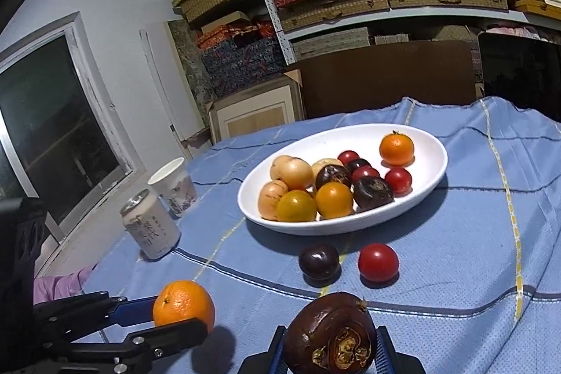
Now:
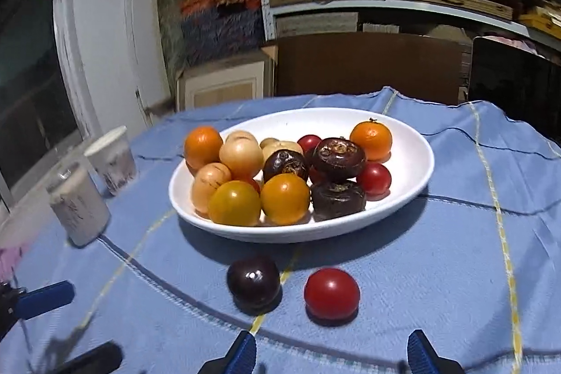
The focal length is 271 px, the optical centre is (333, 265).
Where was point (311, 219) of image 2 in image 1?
[356, 213]
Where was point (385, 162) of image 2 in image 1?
[410, 165]
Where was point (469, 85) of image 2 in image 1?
[483, 80]
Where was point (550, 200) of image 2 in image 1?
[553, 176]
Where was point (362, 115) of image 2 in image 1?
[387, 128]
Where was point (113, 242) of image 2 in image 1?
[188, 252]
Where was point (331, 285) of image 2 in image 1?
[378, 255]
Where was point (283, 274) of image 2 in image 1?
[340, 256]
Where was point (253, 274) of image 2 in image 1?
[319, 255]
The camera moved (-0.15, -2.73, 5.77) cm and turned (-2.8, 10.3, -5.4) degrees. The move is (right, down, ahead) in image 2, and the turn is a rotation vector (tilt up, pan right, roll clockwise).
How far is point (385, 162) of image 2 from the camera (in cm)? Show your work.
Match in image 1: (410, 165)
Lens distortion: too large to triangulate
Depth ≈ 26.4 cm
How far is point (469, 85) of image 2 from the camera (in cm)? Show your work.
Match in image 1: (483, 80)
Lens distortion: too large to triangulate
Depth ≈ 83.0 cm
